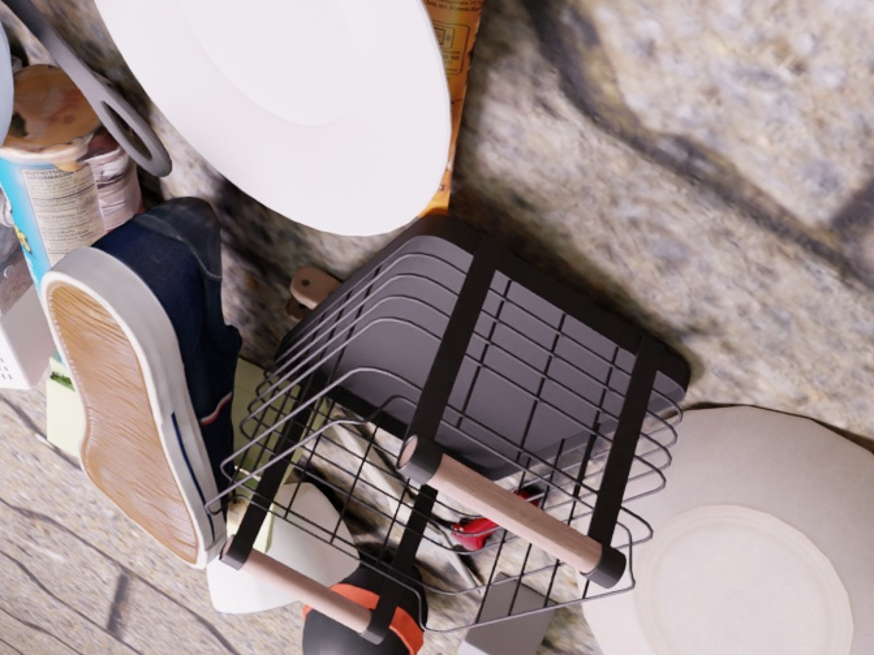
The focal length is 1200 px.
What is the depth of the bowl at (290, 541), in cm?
88.9
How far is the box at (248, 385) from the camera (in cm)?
81.3
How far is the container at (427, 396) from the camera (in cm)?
62.1
